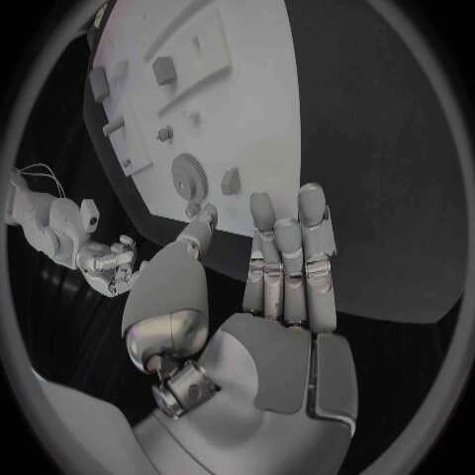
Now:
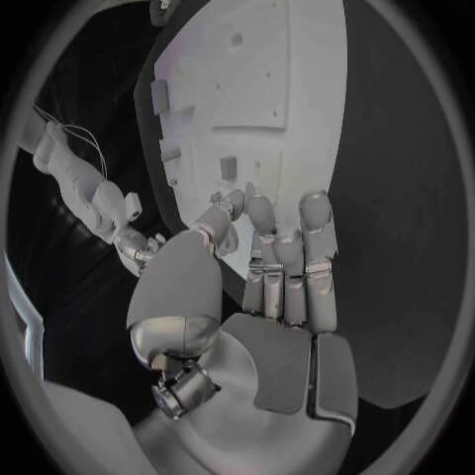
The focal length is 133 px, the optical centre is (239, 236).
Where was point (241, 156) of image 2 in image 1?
[177, 51]
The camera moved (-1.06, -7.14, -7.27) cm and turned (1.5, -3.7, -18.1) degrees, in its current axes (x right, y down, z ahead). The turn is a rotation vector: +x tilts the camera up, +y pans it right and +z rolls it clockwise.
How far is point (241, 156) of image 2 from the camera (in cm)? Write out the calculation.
Match in image 1: (177, 51)
Lens distortion: too large to triangulate
Depth ≈ 14.8 cm
